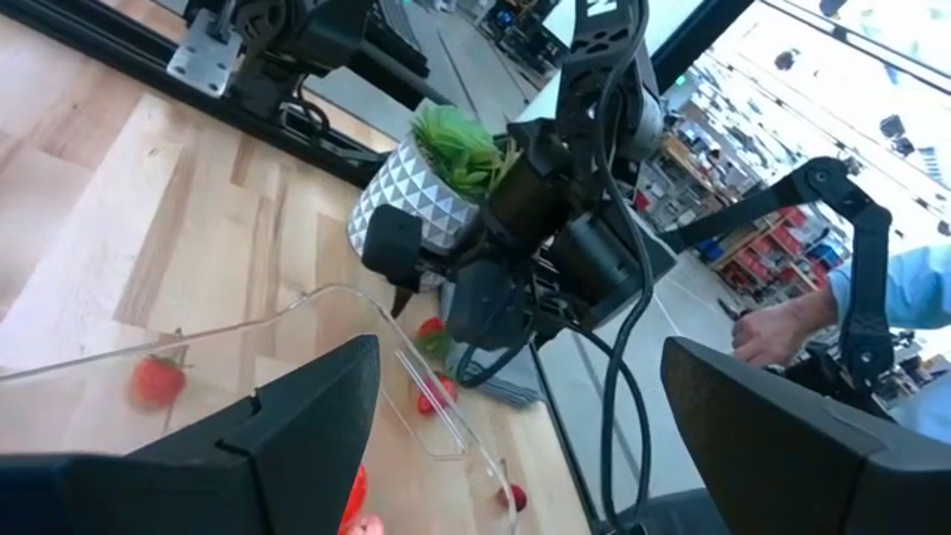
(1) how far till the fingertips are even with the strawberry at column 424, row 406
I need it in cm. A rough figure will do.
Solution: 25 cm
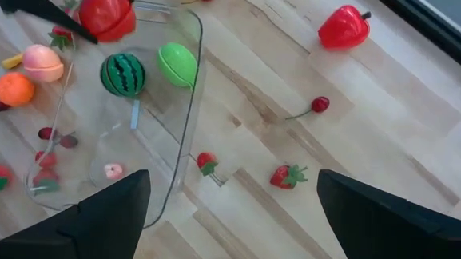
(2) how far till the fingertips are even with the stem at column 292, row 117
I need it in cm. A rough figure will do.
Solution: 26 cm
